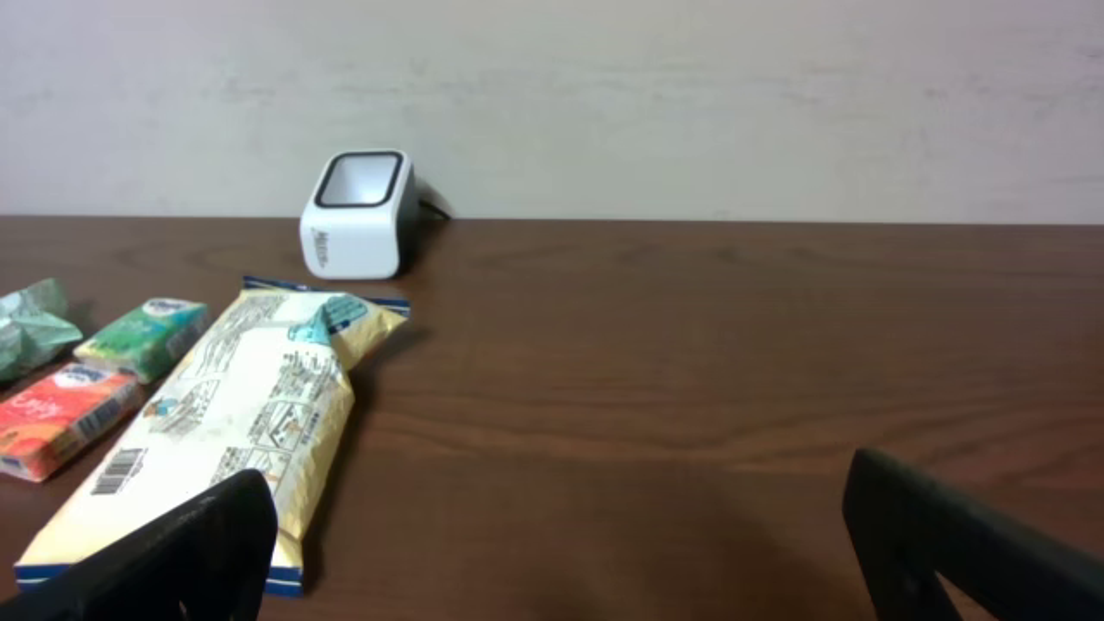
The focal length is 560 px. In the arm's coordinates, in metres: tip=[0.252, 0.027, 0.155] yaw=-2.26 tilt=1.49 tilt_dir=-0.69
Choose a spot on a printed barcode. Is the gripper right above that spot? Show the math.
Printed barcode: pixel (121, 466)
Where the gripper would land: below the picture
Error right in the picture ≈ -0.220 m
Error up in the picture ≈ 0.138 m
Picture right, in the arm's axes = (cos(yaw), sin(yaw)) = (cos(-2.26), sin(-2.26)) = (-0.636, -0.772)
Picture up, in the arm's axes = (-sin(yaw), cos(yaw)) = (0.772, -0.636)
Move = error right * picture right + error up * picture up = -0.220 * (-0.636, -0.772) + 0.138 * (0.772, -0.636) = (0.246, 0.082) m
Goal = tip + move = (0.252, 0.027) + (0.246, 0.082) = (0.498, 0.109) m
Length of the move = sqrt(0.246^2 + 0.082^2) = 0.259 m
Lined up (within 0.02 m)? 0.259 >= 0.02, so no
